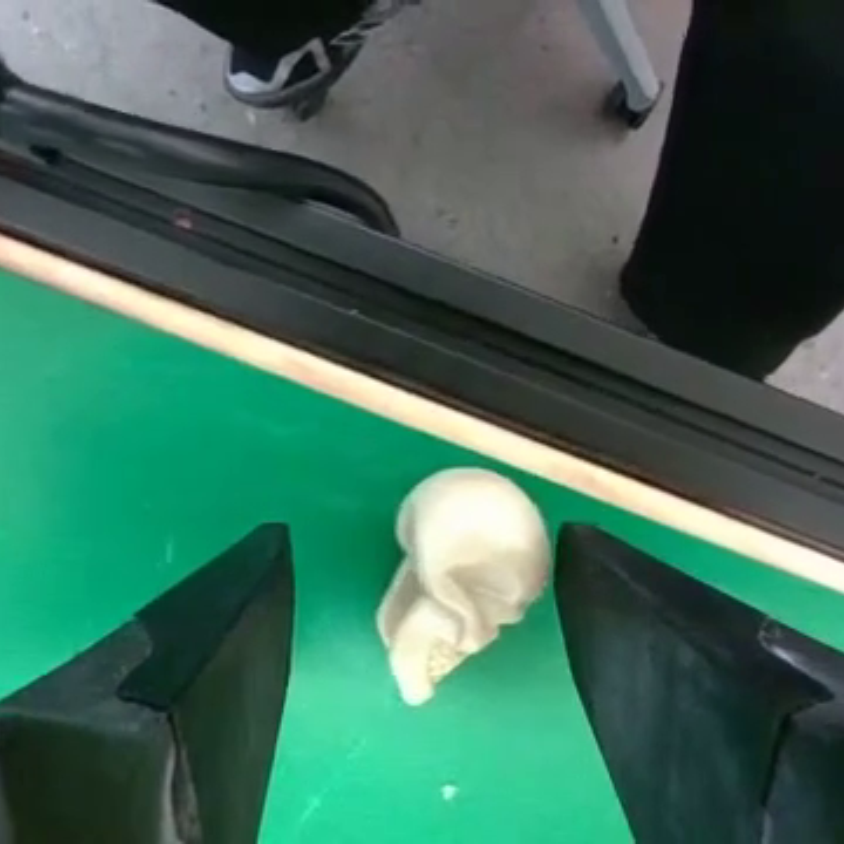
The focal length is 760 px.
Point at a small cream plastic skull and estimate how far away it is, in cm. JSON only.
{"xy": [470, 566], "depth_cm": 9.8}
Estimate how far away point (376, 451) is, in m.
0.108
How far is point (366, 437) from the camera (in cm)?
10.8
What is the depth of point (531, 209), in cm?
76.6
